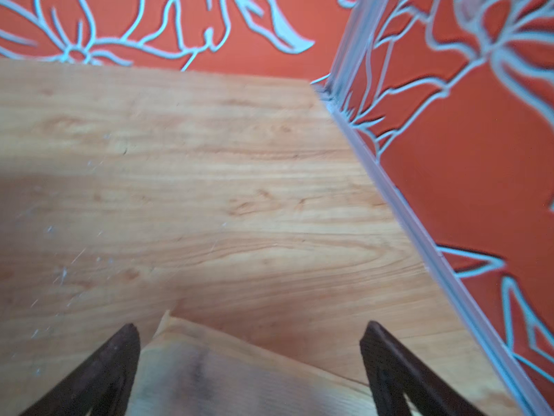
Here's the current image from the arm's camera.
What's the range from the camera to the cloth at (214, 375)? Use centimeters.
14.5 cm

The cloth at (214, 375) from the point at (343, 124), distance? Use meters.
0.435 m

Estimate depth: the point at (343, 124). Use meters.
0.462 m

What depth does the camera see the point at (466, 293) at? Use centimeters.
29.3 cm

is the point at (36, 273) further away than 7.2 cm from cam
Yes

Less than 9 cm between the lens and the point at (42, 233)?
No

